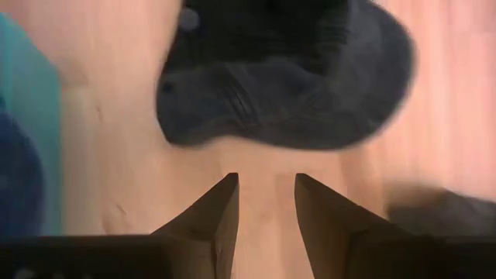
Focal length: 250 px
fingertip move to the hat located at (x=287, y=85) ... right by 0.02 m, up by 0.03 m and forward by 0.08 m
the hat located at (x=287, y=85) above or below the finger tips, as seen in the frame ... above
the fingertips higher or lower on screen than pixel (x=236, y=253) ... higher
